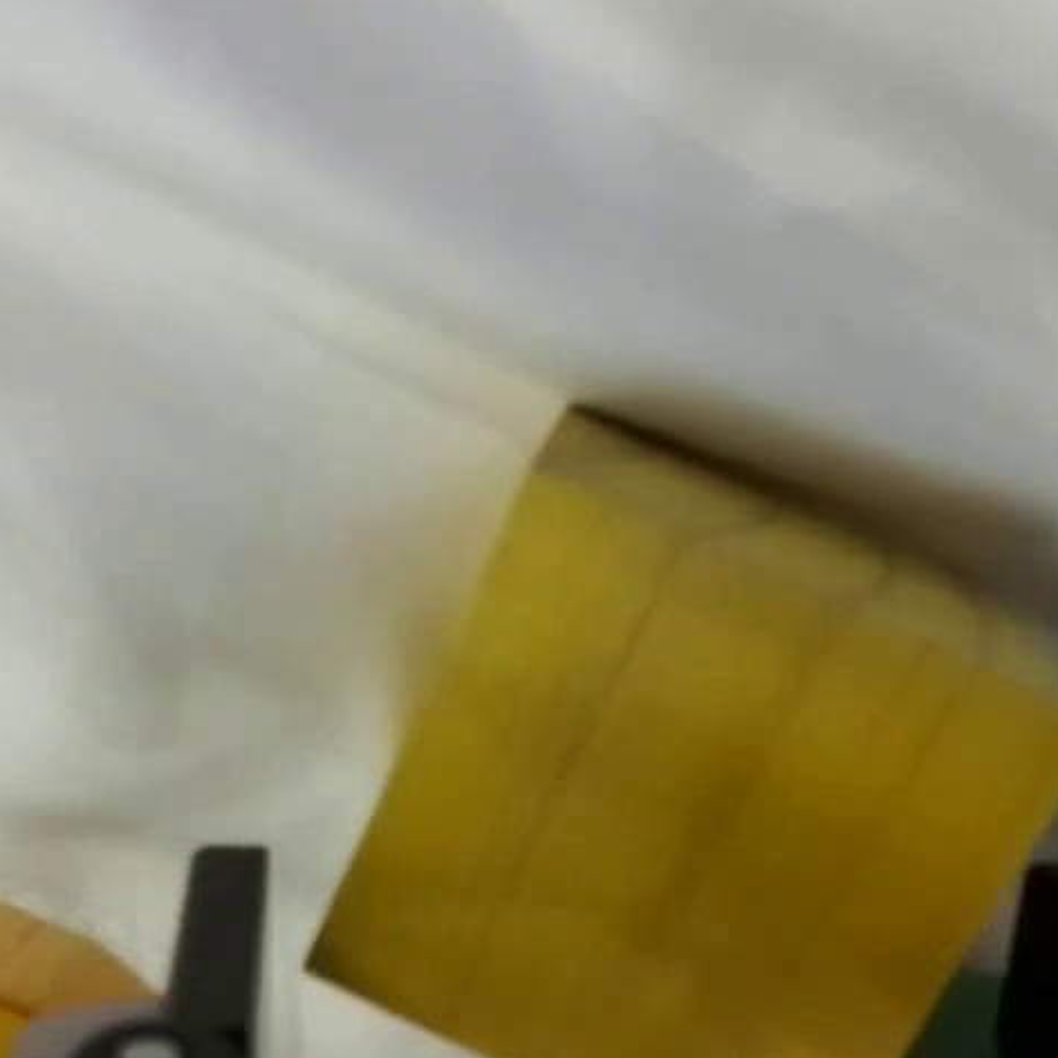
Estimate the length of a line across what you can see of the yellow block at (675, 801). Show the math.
Real span ≈ 5.0 cm
Edge pixels: (422, 675), (970, 949)
Span in the image = √((970 - 422)² + (949 - 675)²) = 613 px
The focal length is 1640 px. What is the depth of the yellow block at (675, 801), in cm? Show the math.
Distance = focal length × real span / span in the image = 1640 × 5.0 / 613 = 13.4 cm
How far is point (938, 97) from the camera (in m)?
0.151
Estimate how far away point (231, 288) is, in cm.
17.2
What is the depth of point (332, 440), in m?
0.179
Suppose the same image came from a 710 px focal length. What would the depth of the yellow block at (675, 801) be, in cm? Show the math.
Distance = focal length × real span / span in the image = 710 × 5.0 / 613 = 5.8 cm
